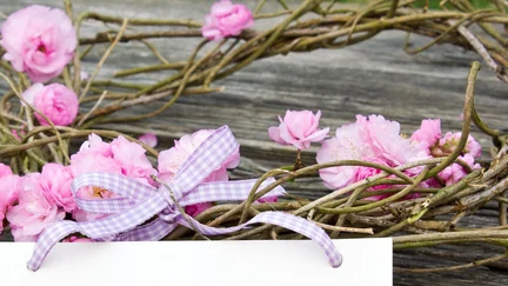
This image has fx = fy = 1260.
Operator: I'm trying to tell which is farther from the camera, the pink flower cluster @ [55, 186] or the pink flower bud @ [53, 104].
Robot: pink flower bud
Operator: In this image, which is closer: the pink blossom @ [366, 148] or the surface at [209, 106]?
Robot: pink blossom @ [366, 148]
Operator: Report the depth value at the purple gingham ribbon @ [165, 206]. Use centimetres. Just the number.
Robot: 43.0
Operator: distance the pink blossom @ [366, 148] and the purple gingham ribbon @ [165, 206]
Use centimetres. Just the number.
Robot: 7.7
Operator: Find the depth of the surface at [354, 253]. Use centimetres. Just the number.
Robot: 42.2
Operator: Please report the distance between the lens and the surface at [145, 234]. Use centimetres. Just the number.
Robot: 44.1
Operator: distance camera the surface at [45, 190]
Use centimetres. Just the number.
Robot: 44.3
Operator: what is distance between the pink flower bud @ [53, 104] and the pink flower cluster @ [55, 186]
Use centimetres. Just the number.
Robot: 8.5
